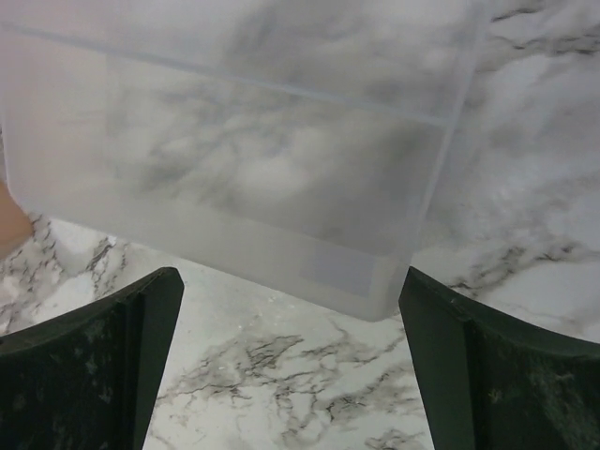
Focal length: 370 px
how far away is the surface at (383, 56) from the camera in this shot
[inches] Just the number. 6.1
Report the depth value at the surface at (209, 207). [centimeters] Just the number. 20.1
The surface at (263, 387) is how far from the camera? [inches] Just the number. 9.1
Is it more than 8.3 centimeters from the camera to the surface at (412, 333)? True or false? true
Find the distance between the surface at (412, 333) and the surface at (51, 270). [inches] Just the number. 9.6
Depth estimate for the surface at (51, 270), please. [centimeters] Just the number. 25.0
